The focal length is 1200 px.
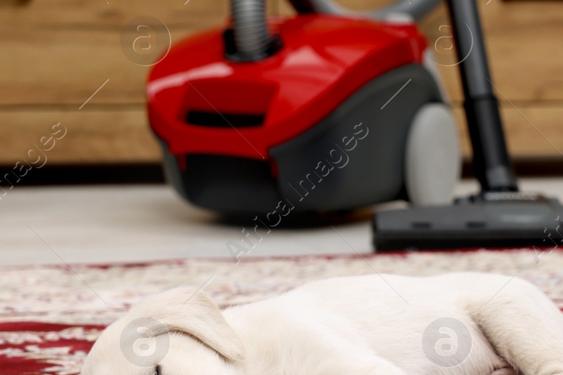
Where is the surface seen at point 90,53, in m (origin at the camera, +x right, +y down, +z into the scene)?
(-0.47, -0.33, 2.94)

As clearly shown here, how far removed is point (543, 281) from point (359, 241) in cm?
57

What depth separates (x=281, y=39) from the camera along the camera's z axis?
7.84ft

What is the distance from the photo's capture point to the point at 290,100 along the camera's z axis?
227cm

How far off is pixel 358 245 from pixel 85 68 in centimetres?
102

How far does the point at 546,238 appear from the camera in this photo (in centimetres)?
210

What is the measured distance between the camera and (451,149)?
2.55 metres

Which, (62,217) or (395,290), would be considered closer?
(395,290)

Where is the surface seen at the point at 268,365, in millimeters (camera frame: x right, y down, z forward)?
(-11, 149, 1006)

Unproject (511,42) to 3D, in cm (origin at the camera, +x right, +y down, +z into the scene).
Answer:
(59, -37, 308)

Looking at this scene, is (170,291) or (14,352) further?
(14,352)

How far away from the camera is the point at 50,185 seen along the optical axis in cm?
323

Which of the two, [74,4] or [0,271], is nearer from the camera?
[0,271]

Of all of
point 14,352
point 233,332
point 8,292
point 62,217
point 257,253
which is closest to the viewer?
point 233,332

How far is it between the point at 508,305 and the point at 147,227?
147 centimetres

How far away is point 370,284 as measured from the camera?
44.7 inches

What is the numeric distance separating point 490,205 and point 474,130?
222mm

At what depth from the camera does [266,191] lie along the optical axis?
237 centimetres

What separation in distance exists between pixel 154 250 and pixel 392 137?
556 mm

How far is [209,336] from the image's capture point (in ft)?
3.18

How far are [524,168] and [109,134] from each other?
3.96 ft

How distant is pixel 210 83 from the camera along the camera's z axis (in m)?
2.36

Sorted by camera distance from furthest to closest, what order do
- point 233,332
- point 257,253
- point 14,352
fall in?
point 257,253
point 14,352
point 233,332
